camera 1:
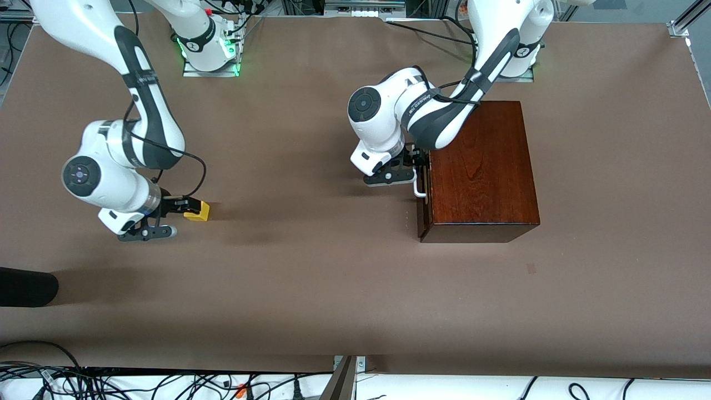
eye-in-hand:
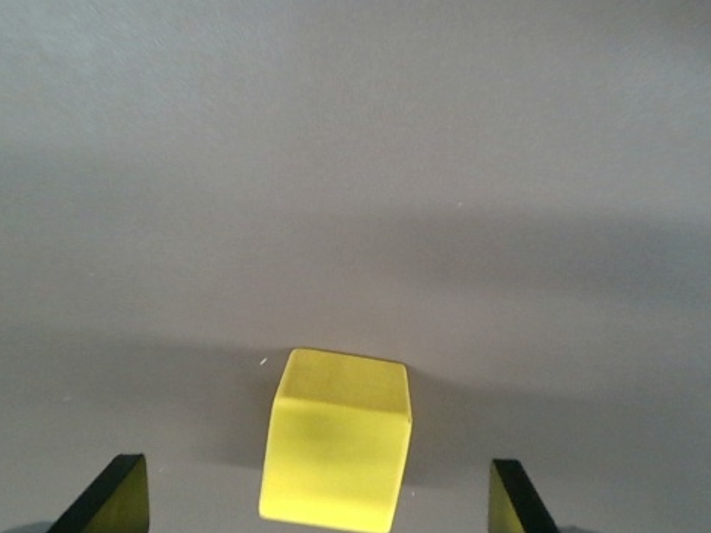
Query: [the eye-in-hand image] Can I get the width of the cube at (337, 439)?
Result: 5.1 centimetres
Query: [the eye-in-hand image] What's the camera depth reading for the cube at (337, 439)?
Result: 20.6 centimetres
